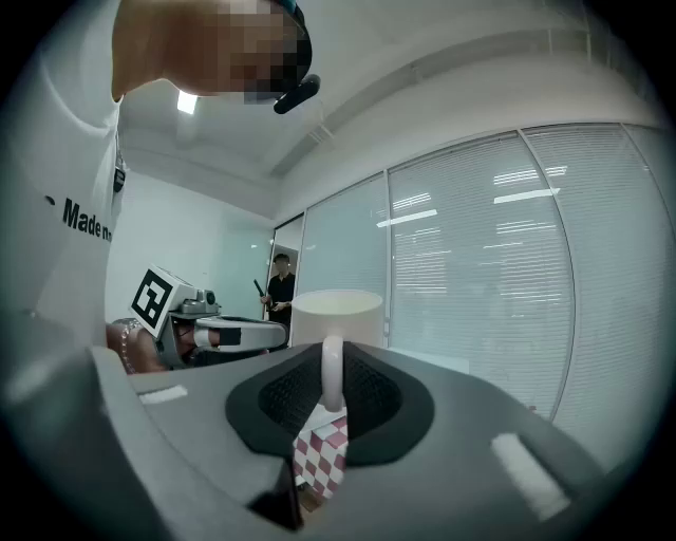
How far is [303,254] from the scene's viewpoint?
2103mm

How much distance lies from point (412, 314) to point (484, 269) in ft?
1.907

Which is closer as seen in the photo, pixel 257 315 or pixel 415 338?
pixel 415 338

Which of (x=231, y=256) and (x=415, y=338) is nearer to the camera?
(x=415, y=338)

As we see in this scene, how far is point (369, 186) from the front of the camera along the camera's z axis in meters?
1.557

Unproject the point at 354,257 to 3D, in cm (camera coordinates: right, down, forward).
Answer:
(15.6, -9.8, 154.7)

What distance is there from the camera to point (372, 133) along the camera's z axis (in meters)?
1.626

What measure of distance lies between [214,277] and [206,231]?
0.755 metres

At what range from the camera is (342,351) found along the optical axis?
0.099 meters

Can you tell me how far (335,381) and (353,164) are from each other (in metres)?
2.147

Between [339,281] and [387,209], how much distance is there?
2.746 feet

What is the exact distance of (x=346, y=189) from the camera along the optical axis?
1760 millimetres

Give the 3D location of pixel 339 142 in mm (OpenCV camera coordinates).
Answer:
(18, -1866, 2023)

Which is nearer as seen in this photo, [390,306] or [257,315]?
[390,306]

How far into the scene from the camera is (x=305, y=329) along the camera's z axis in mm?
118

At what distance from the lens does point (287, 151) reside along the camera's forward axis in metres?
2.487

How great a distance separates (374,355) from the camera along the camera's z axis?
0.268ft
